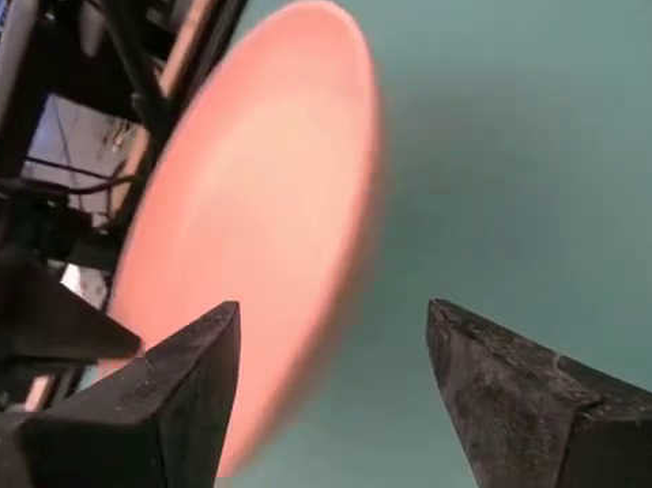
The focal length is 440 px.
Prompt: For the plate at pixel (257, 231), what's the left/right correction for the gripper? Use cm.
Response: 2.9 centimeters left

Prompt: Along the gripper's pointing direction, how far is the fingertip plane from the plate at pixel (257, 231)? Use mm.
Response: About 81 millimeters

